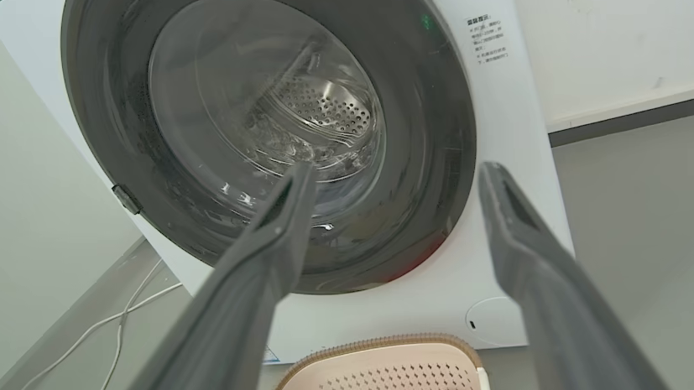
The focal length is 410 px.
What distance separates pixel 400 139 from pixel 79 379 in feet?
3.761

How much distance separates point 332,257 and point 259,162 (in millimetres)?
179

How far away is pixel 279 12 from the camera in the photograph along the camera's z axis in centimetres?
44.5

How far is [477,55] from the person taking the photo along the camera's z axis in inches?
15.67

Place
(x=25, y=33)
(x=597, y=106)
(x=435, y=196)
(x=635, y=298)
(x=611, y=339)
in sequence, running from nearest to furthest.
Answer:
(x=611, y=339) < (x=435, y=196) < (x=25, y=33) < (x=635, y=298) < (x=597, y=106)

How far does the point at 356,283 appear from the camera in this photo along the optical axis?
22.62 inches

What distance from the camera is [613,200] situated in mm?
828

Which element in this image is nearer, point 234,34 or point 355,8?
point 355,8

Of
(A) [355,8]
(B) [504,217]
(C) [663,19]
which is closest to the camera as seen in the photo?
(B) [504,217]

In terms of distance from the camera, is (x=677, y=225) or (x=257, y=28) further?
(x=677, y=225)

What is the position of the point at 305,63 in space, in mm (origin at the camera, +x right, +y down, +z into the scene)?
(-52, -161, 499)

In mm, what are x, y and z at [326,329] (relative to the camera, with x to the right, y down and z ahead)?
(-35, 224, 731)

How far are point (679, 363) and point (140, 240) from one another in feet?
5.057

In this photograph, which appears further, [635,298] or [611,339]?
[635,298]

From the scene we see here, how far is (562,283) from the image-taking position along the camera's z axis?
0.074 metres

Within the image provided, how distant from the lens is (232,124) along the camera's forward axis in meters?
0.584

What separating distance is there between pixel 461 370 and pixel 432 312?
0.092m

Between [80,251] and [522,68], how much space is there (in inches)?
55.65

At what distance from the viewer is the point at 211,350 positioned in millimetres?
71

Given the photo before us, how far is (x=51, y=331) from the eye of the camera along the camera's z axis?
126.2cm

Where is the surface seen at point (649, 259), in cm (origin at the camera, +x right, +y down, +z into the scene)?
(52.9, 11.6, 69.0)

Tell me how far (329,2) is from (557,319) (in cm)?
37.0

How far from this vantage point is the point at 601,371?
61 millimetres
